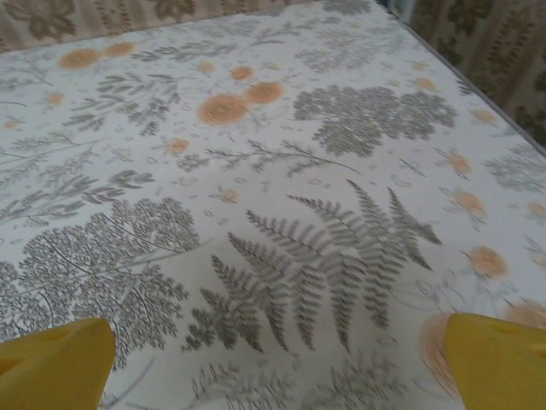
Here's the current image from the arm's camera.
Prompt: How far does the surface at x=136, y=64 lie from the point of view of this shot?
1: 32.9 centimeters 2: 16.4 centimeters
Response: 1

Prompt: Taking depth into account, what's the distance between the surface at x=230, y=14 and the surface at x=208, y=113?
1: 12.6 centimeters 2: 19.2 centimeters
Response: 2

Prompt: Estimate the camera's range to the surface at x=163, y=223.
1: 14.0 centimeters 2: 21.3 centimeters
Response: 2

Prompt: Estimate the distance between the camera and the surface at x=230, y=14.
1: 39.7 centimeters 2: 91.4 centimeters 3: 60.2 centimeters 4: 26.2 centimeters
Response: 1

Prompt: The surface at x=496, y=295 and the surface at x=208, y=113: how much farther off is the second one?
1: 10.0 centimeters 2: 20.8 centimeters
Response: 1

Prompt: How far from the surface at x=136, y=64 is the surface at x=163, y=223?
1: 20.2 centimeters 2: 14.4 centimeters
Response: 1

Prompt: What's the depth to the surface at x=168, y=234?
1: 40.9 centimeters 2: 20.8 centimeters
Response: 2

Prompt: From this vantage point, how far off is the surface at x=451, y=126?
1: 25.9 centimeters 2: 38.8 centimeters 3: 11.6 centimeters 4: 17.3 centimeters
Response: 1

